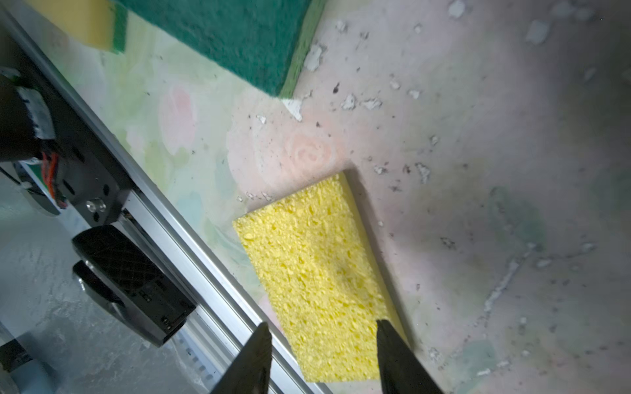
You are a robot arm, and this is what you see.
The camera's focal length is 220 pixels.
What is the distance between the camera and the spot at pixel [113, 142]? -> It's roughly 17.6 centimeters from the lens.
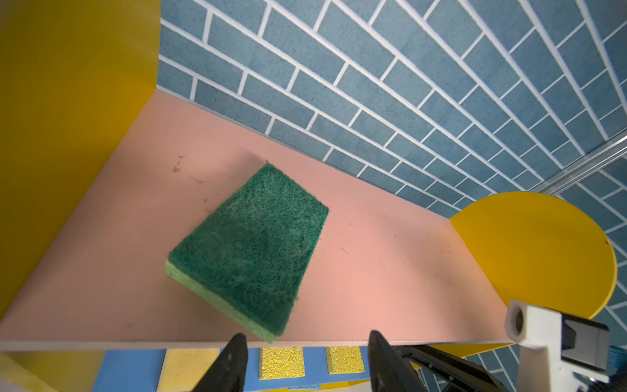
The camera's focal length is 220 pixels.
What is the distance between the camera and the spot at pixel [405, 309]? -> It's roughly 20.5 centimeters from the lens.
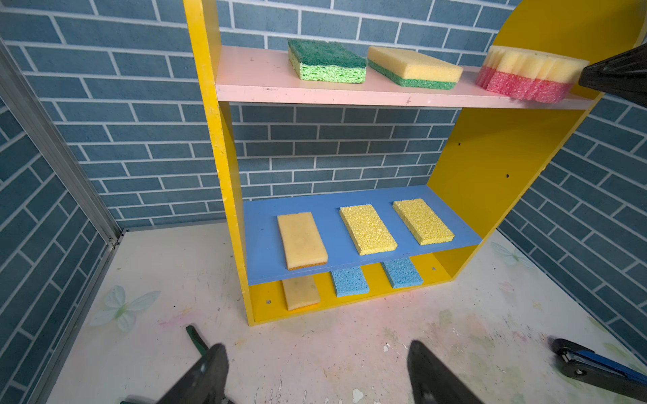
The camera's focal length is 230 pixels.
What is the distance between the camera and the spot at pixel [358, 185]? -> It's roughly 73.8 centimeters from the lens.
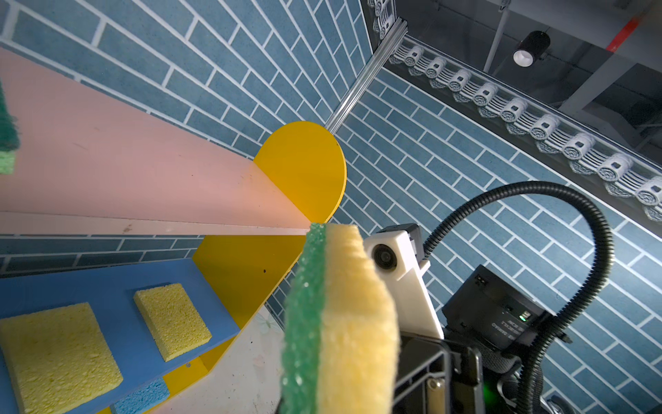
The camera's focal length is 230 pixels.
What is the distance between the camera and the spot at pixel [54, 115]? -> It's roughly 17.1 centimeters from the lens.
